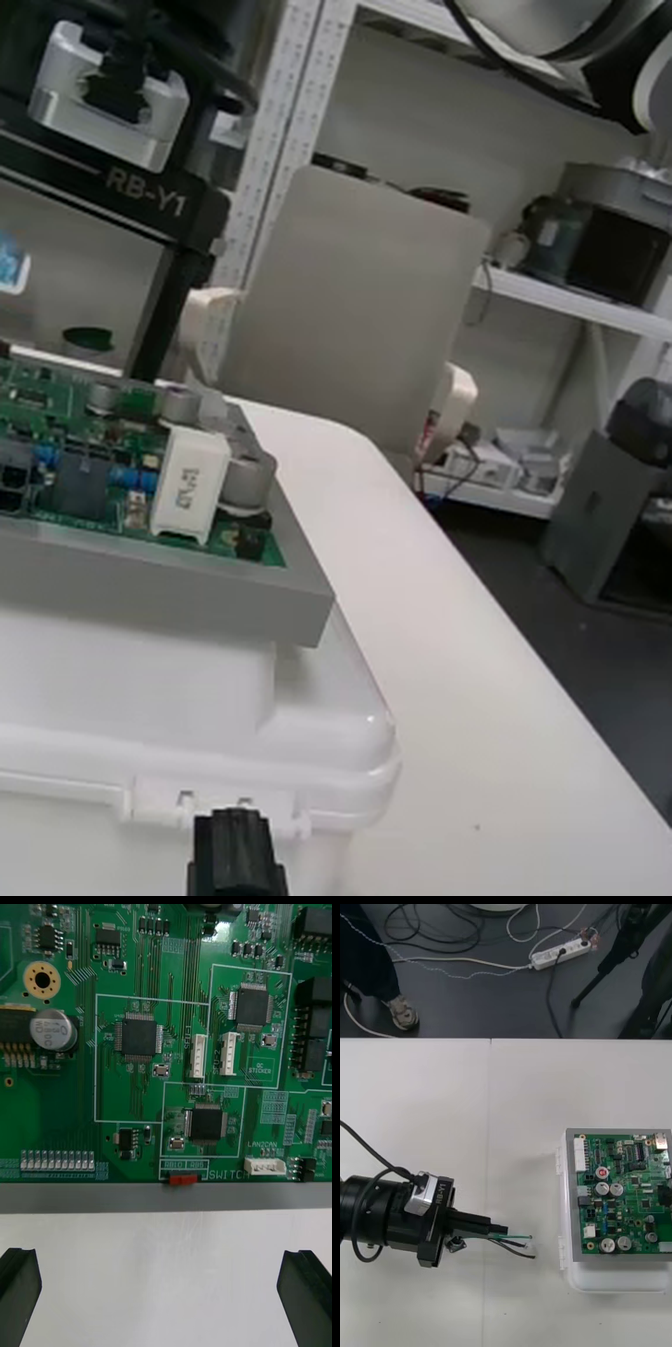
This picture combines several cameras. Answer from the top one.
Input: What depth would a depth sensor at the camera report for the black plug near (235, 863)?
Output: The black plug near (235, 863) sits about 0.11 m away.
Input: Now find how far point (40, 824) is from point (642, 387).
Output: About 2.82 m, straight-line.
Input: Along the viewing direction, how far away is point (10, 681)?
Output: Estimated at 0.21 m.
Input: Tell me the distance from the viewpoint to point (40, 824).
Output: Estimated at 0.23 m.
